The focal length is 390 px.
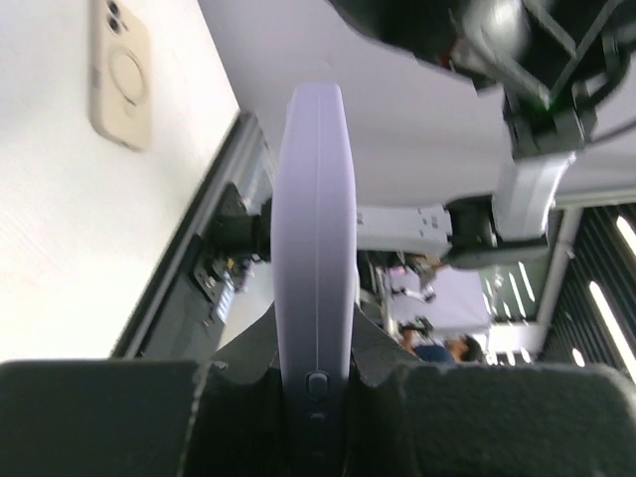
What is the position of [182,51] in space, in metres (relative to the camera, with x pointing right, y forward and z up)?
(-0.190, 0.531, 0.265)

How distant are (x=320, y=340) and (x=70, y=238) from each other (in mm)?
337

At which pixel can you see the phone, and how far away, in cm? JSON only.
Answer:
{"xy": [125, 84], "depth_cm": 40.2}

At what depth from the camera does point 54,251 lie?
31.5cm

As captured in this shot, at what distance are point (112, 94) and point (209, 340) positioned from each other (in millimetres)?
318

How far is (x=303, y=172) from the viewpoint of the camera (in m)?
0.070

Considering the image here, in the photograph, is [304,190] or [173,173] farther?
[173,173]

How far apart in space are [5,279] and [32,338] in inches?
1.93

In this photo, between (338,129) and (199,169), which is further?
(199,169)

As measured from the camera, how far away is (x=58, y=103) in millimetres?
330

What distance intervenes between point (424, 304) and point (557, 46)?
12.194 feet

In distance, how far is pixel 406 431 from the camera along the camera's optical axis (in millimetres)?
31

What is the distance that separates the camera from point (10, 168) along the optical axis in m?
0.285

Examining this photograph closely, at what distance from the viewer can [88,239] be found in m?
0.351

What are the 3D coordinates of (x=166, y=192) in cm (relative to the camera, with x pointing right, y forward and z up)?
(-18.7, 47.1, 6.4)

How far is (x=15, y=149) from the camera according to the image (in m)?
0.290

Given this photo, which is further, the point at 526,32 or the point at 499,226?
the point at 499,226

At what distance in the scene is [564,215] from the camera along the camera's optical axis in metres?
3.981
